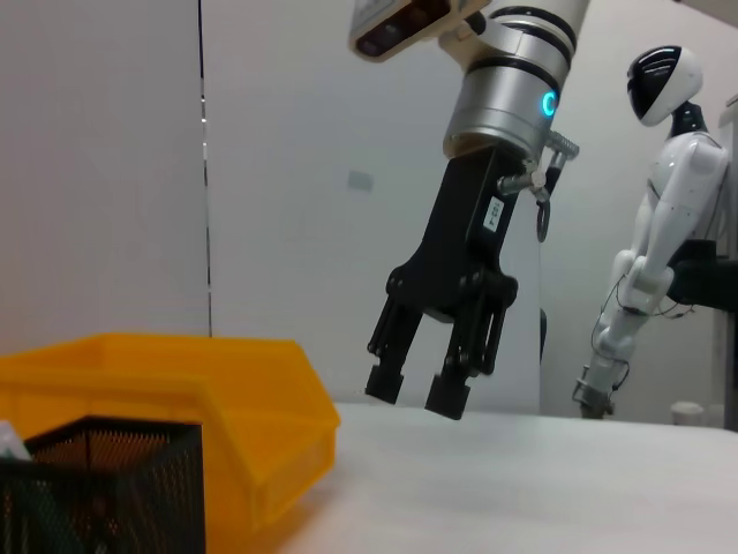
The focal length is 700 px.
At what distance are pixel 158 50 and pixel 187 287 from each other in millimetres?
269

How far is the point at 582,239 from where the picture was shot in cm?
243.5

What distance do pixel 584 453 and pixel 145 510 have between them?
446mm

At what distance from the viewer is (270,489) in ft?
1.429

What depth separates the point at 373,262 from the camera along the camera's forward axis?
2.690 ft

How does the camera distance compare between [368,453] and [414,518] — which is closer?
[414,518]

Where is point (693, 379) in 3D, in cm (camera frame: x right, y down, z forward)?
(107.6, 32.2, 229.8)

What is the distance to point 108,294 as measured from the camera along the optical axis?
70.5 centimetres

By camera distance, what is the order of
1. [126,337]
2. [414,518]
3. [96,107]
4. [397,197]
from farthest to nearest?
[397,197] > [96,107] > [126,337] > [414,518]

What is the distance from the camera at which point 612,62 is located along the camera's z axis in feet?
7.735

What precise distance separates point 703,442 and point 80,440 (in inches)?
22.00

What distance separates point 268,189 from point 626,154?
1845mm

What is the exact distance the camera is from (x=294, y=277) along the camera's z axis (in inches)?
33.40

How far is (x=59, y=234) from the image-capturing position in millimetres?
639

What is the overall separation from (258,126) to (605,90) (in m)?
1.851

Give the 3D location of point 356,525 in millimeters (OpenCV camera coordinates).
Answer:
(-3, 173, 498)

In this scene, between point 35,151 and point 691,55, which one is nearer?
point 35,151

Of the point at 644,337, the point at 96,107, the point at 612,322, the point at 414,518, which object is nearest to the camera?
the point at 414,518

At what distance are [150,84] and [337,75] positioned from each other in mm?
206

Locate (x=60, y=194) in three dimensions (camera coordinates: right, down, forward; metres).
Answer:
(-0.271, -0.077, 0.640)

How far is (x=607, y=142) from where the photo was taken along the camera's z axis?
2.381 metres

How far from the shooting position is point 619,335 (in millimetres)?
1793

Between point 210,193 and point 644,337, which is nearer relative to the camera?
point 210,193
